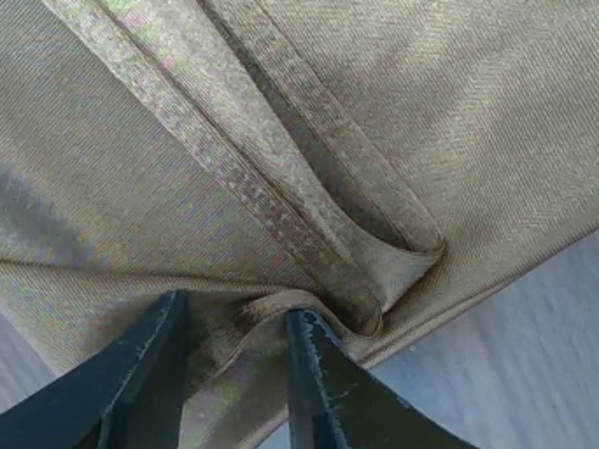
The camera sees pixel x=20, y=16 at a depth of 0.13 m.
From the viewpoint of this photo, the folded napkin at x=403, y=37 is 0.13 m away.
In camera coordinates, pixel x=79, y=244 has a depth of 0.15 m.
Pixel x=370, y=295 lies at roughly 0.14 m from the camera.
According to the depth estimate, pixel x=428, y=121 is 0.13 m from the camera.
